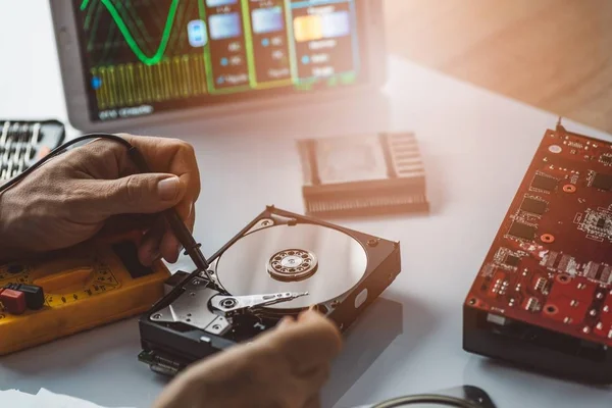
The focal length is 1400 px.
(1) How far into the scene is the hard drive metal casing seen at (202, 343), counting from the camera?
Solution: 81 cm.
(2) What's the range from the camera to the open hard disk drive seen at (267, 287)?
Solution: 86 cm.
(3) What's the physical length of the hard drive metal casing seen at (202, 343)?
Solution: 16 cm.
